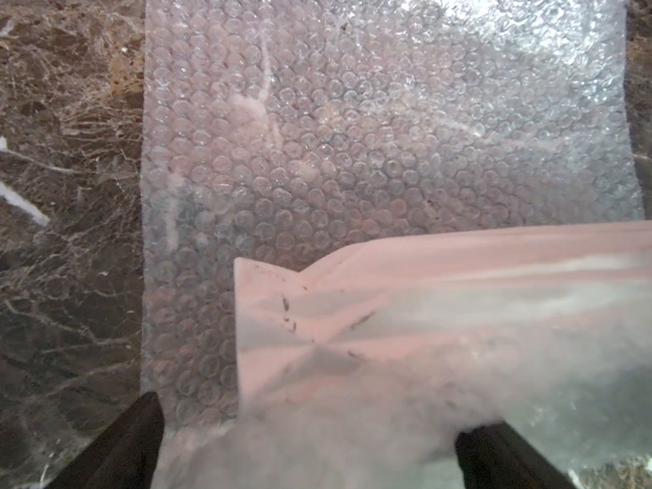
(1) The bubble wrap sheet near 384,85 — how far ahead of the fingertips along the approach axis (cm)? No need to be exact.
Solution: 15 cm
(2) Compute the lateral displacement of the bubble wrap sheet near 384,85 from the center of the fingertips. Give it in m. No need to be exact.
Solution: right by 0.05 m
